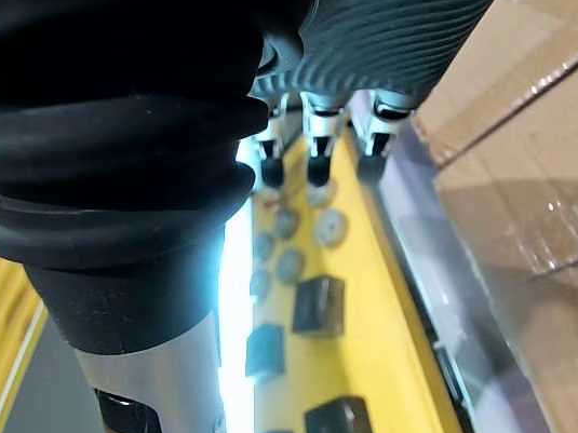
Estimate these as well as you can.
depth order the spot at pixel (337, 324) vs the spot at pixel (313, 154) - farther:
the spot at pixel (337, 324)
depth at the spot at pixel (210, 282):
6.8 cm
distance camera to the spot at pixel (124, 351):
6.4 cm
